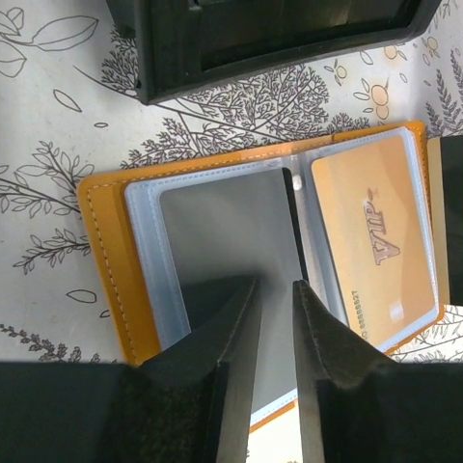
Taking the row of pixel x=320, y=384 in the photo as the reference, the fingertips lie above it.
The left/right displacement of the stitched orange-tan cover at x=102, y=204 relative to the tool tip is 5 cm to the left.
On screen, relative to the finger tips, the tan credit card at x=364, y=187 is higher.
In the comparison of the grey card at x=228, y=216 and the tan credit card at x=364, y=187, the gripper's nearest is the grey card.
